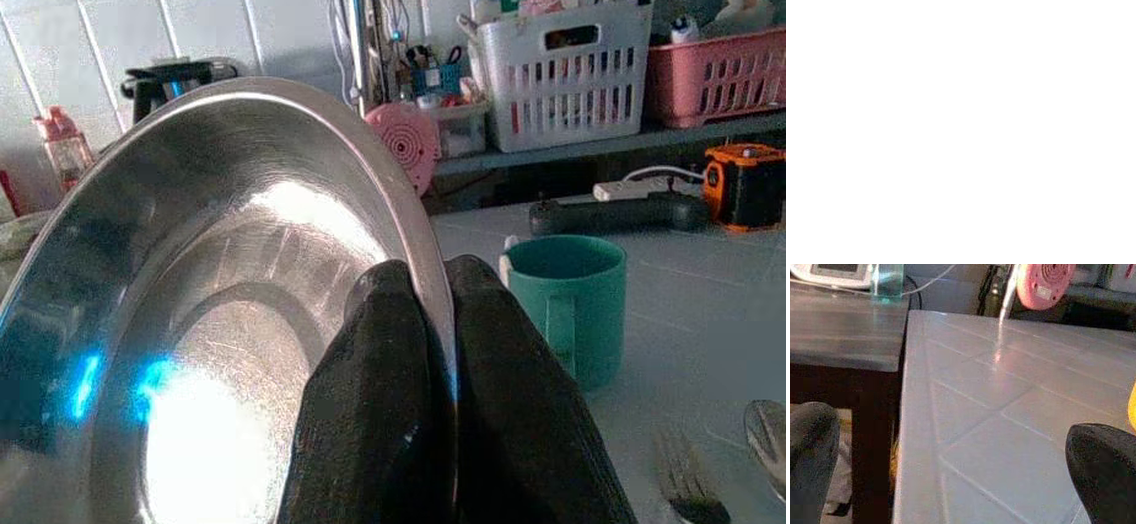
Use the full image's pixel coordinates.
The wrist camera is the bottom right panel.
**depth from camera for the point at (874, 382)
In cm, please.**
Around 48.5cm.

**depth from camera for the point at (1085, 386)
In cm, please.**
Around 48.4cm.

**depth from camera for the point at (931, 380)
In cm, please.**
Around 42.7cm.

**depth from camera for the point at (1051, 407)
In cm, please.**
Around 40.5cm.

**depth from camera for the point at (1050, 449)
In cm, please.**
Around 32.1cm.

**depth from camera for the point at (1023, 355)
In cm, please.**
Around 57.0cm.

